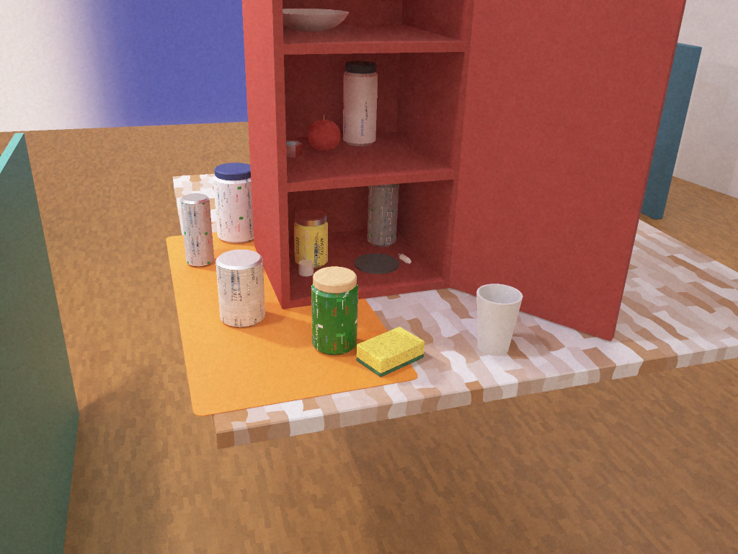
Input: Check whether the distance from the camera to the jar seen at (x=334, y=310) exceeds 20 in. Answer yes or no.
Output: yes
Input: Check whether the distance from the camera to the nut seen at (x=294, y=148) exceeds 71 in. Answer yes or no.
Output: no
Input: Check whether the distance from the camera to point (x=631, y=274) exceeds 40 in. Answer yes or no.
Output: yes
Input: Check whether the distance from the camera to the cup seen at (x=496, y=317) exceeds 20 in. Answer yes or no.
Output: yes
Input: Check whether the distance from the camera to point (x=305, y=1) exceeds 20 in. Answer yes or no.
Output: yes
Input: Check whether the distance from the camera to point (x=628, y=280) exceeds 20 in. Answer yes or no.
Output: yes
